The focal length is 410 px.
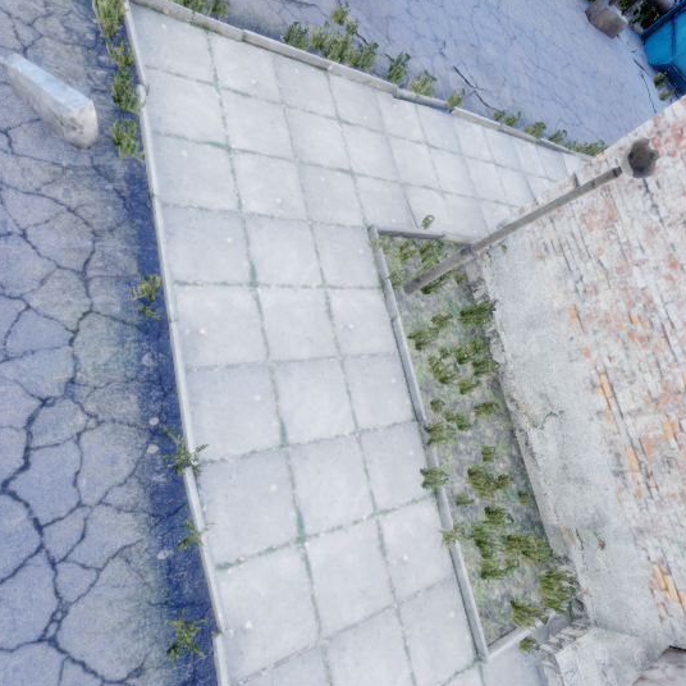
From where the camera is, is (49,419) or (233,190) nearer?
(49,419)

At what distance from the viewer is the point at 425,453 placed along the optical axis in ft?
18.2

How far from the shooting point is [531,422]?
6.42 meters

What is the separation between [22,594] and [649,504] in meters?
6.68

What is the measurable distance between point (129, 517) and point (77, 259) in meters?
2.59

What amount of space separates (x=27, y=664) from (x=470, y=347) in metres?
6.33

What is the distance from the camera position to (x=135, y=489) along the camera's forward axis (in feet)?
12.0

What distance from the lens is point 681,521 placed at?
489 cm

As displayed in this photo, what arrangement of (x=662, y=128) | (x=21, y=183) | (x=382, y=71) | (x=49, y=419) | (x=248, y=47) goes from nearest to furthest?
1. (x=49, y=419)
2. (x=21, y=183)
3. (x=662, y=128)
4. (x=248, y=47)
5. (x=382, y=71)

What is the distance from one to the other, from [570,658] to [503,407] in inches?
132

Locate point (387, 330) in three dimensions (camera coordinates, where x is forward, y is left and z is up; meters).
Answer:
(5.94, -0.62, 0.16)

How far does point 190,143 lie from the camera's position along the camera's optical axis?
5.25 m

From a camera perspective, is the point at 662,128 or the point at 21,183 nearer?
the point at 21,183

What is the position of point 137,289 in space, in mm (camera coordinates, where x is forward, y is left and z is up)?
(4297, 2185, 550)

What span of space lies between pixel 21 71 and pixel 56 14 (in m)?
1.58

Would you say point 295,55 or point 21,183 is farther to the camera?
point 295,55

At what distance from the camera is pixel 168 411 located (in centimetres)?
405

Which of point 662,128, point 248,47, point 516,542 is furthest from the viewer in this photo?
point 248,47

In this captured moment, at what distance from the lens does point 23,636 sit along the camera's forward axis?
296 cm

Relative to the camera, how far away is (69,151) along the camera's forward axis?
4413mm

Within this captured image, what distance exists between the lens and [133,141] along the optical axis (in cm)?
455

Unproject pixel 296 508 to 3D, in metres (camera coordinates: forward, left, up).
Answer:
(4.39, 0.52, -1.83)

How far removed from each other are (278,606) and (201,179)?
495 cm
